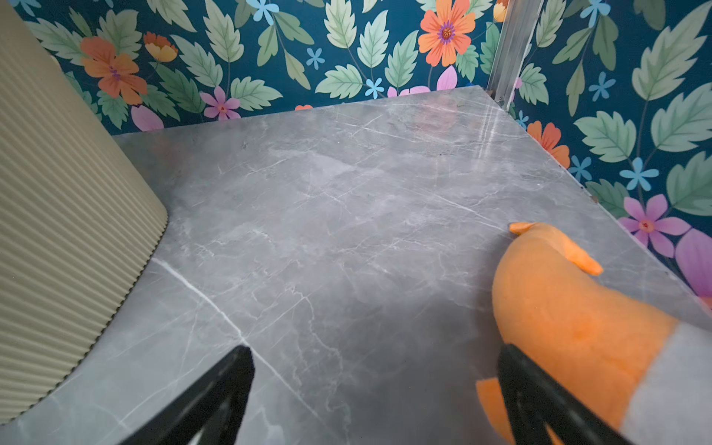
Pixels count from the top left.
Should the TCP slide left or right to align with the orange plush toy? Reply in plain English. I'd say right.
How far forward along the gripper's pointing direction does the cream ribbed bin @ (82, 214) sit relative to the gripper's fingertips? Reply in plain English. 0.094 m.
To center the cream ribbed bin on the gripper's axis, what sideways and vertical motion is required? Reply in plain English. Go 0.203 m to the left and 0.011 m up.
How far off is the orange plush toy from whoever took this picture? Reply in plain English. The camera is 0.095 m from the orange plush toy.
